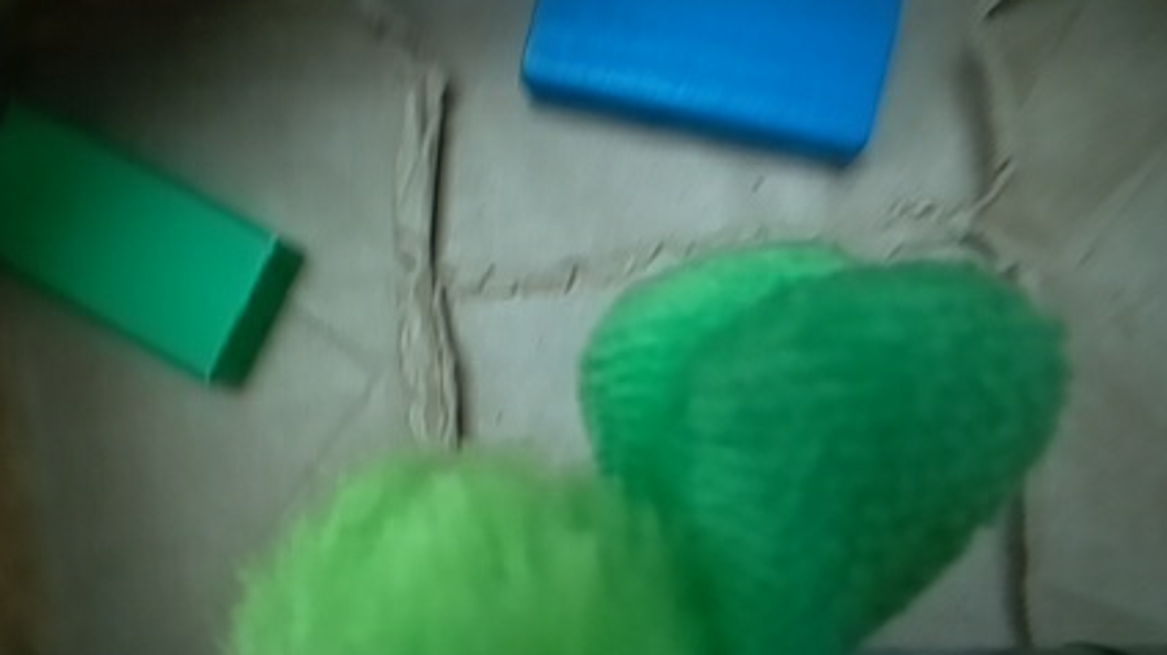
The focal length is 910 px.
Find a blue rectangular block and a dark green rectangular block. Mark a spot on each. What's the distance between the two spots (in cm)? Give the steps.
Blue rectangular block: pixel (670, 31), depth ≈ 15.7 cm
Dark green rectangular block: pixel (89, 224), depth ≈ 17.2 cm
Gap in the image plane ≈ 11.2 cm
Depth gap = 17.2 - 15.7 = 1.5 cm
Straight-line distance = √(gap in the image plane² + depth gap²) = √(11.2² + 1.5²) = 11.3 cm
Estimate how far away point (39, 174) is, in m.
0.173
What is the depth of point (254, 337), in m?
0.176
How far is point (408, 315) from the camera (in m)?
0.175
